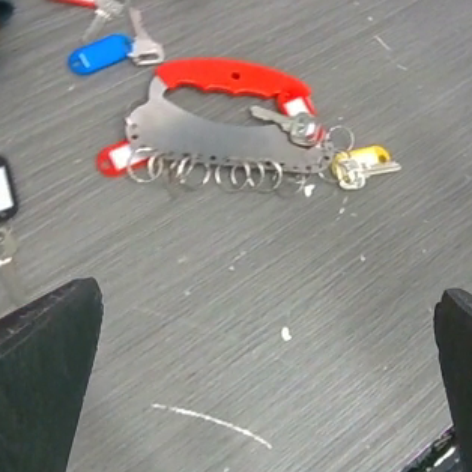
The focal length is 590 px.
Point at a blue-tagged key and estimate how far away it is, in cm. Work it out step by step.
Pixel: (102, 53)
Edges: (69, 66), (131, 42)
Apparent size = sqrt((131 - 69)**2 + (66 - 42)**2) = 66 px
Physical size ~ 4.7 cm
Distance from the camera = focal length * physical size / apparent size = 590 * 4.7 / 66 = 42.0 cm
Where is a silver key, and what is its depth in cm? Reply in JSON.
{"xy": [146, 51], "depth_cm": 43.4}
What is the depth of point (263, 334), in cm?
38.9
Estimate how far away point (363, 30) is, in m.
0.487
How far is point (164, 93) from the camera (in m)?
0.429
